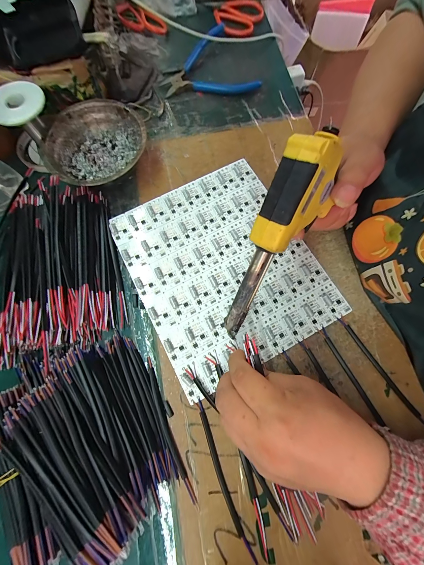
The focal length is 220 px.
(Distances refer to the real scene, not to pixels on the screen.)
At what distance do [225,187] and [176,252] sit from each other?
0.358ft

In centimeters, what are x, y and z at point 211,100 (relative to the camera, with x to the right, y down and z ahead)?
(-0.1, -27.8, 33.7)

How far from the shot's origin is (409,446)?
165 millimetres

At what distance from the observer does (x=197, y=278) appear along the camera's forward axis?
26.1 cm

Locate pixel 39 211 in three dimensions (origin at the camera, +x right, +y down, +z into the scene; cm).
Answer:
(-20.5, -8.5, 26.4)

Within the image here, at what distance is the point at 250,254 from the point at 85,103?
292mm

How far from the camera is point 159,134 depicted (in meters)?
0.322

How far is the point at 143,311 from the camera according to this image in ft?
0.842

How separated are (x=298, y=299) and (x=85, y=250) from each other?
0.255 metres

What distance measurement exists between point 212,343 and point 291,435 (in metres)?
0.113

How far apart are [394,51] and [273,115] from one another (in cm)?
13.9

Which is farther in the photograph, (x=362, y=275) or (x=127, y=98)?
(x=127, y=98)

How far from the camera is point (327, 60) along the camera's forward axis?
0.765 metres

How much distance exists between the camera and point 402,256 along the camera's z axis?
0.207 metres

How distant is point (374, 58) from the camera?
263 mm

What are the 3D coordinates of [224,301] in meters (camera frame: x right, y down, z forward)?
(0.015, 0.022, 0.254)

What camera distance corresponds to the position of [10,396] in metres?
0.212

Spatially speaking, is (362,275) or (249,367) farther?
(362,275)

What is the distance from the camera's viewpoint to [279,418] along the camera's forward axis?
6.09 inches

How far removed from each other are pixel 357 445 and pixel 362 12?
133.6 centimetres

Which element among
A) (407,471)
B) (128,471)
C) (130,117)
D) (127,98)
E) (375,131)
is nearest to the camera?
(407,471)

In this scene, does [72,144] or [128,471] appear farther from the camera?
[72,144]

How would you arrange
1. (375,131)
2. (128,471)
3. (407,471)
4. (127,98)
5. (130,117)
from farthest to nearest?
(127,98), (130,117), (375,131), (128,471), (407,471)
